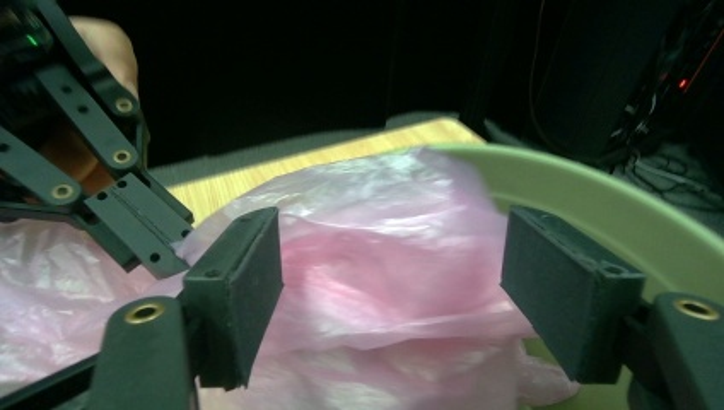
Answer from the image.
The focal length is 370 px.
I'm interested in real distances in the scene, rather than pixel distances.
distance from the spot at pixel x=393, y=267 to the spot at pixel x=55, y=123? 136 mm
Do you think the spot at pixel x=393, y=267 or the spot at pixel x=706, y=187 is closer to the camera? the spot at pixel x=393, y=267
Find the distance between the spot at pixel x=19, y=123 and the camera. 134 mm
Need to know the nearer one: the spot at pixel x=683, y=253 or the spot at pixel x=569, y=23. the spot at pixel x=683, y=253
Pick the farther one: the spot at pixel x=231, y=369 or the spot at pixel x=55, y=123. the spot at pixel x=55, y=123
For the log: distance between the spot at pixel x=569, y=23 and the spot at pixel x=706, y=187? 922 mm
